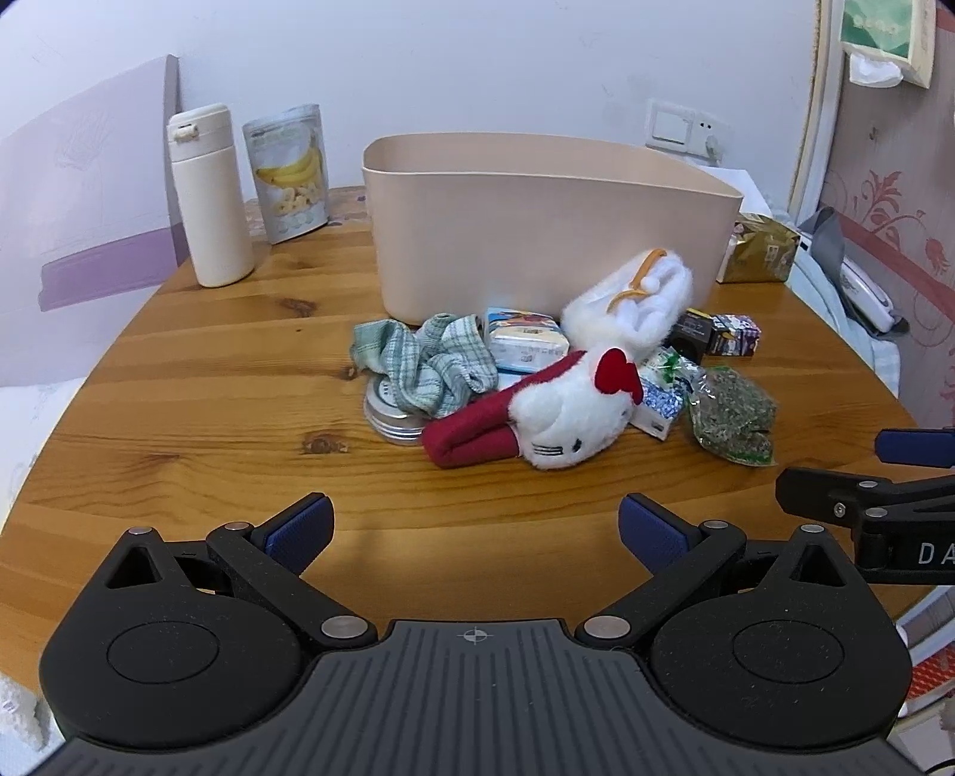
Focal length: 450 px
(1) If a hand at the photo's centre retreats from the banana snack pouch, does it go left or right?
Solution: right
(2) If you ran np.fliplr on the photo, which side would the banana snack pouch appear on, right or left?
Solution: right
